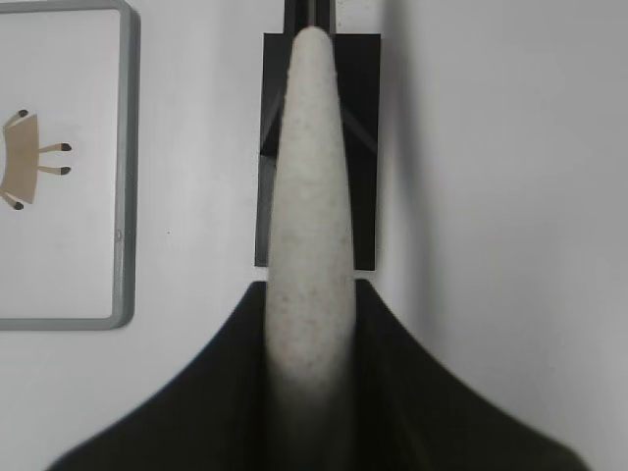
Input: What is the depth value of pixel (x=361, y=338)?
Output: 96 millimetres.
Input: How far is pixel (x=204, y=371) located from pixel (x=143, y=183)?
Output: 252 millimetres.
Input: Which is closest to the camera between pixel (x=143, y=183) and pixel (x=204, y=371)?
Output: Pixel (x=204, y=371).
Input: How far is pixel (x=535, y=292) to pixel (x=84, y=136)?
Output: 300 millimetres.
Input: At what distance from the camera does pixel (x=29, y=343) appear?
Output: 320 millimetres.
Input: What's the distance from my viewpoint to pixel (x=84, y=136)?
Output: 307 millimetres.
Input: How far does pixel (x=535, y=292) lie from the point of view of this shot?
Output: 303 millimetres.
